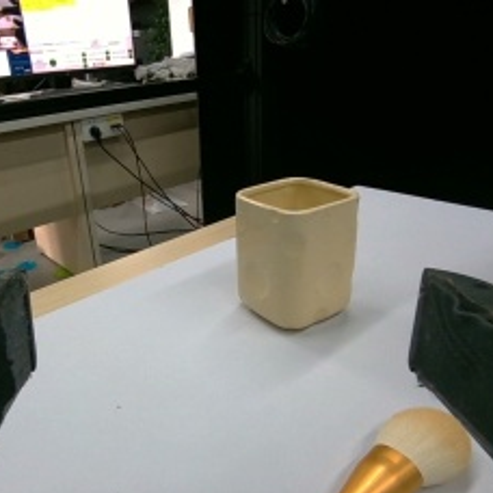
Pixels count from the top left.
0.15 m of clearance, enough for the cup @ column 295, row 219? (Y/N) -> Y
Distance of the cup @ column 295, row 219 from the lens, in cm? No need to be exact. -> 36 cm
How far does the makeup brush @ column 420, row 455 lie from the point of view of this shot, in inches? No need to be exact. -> 10 in
